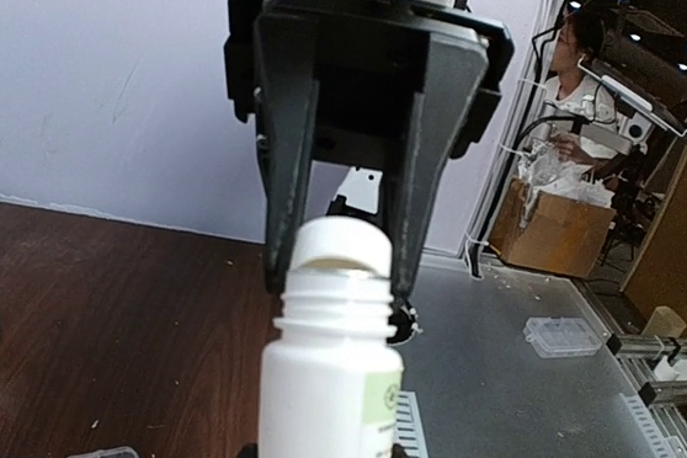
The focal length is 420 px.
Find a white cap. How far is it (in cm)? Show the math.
Location: (337, 243)
Edges: (295, 240), (391, 249)
Span in the image = √((391 − 295)² + (249 − 240)²) = 96 px
Physical span ≈ 2.2 cm
Distance = focal length × physical span ÷ span in the image = 420 × 2.2 ÷ 96 = 9.6 cm
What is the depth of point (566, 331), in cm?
54.0
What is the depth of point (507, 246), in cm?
71.8
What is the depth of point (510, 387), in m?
0.454
